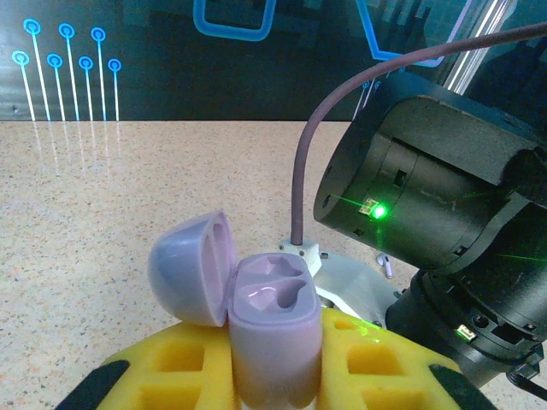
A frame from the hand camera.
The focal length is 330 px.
Prompt: What distance separates point (290, 230) from the camera, in mm? Roughly is fine. Digits only.
Response: 407

Prompt: What distance separates point (369, 221) from the camera, in mm? Roughly is fine. Digits only.
Response: 128

Prompt: What distance separates point (388, 62) from the camera, in mm? Roughly is fine. Digits only.
Response: 189

Prompt: What distance separates point (308, 274) from the camera, in mm? Roughly is fine. Digits only.
Response: 81

Prompt: What distance separates point (217, 233) from the camera, in mm? Roughly is fine. Digits only.
Response: 88

Prompt: What distance separates point (164, 190) from the camera, in mm? Roughly is fine. Digits only.
Response: 413

